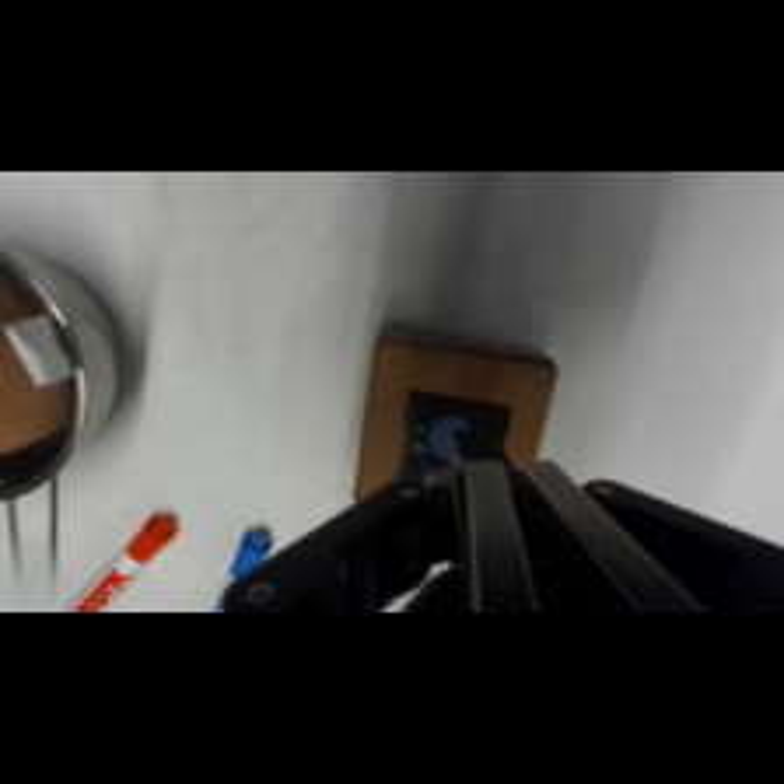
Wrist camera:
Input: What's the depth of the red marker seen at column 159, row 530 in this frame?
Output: roughly 0.250 m
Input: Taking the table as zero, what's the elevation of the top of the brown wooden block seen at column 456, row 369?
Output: roughly 0.039 m
